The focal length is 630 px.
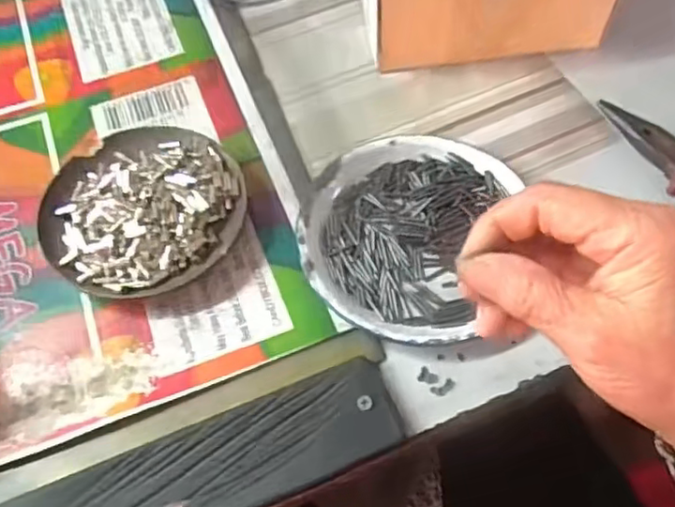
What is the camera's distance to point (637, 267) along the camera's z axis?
8.66 inches

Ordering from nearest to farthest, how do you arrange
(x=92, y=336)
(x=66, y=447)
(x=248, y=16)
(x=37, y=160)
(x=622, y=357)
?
(x=622, y=357)
(x=66, y=447)
(x=92, y=336)
(x=37, y=160)
(x=248, y=16)

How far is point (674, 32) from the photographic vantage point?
44.2 centimetres

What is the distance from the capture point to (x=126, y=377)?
32.4cm

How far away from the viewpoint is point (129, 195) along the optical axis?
1.157ft

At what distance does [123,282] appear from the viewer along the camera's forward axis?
1.107ft

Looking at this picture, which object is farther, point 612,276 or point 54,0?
point 54,0

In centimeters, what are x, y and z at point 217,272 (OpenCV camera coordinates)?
(-6.7, 1.1, 35.5)

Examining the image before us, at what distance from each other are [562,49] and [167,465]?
1.192 feet

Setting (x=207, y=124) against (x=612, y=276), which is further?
(x=207, y=124)

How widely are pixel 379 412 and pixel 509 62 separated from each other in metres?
0.267

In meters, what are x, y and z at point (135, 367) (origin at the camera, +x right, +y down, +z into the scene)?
(-0.105, 0.060, 0.327)

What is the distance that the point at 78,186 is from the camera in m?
0.372

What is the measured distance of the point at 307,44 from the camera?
0.454 meters

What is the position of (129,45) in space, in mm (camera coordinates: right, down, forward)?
(-147, -146, 453)

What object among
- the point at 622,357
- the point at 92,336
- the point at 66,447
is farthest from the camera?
the point at 92,336

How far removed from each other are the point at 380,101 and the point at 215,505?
271 mm

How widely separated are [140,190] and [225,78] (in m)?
0.120

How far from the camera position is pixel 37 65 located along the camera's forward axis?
1.465 feet

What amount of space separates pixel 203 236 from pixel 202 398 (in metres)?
0.090

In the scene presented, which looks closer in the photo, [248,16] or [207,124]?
[207,124]

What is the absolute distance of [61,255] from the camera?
0.349 m

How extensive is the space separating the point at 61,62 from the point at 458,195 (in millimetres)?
292
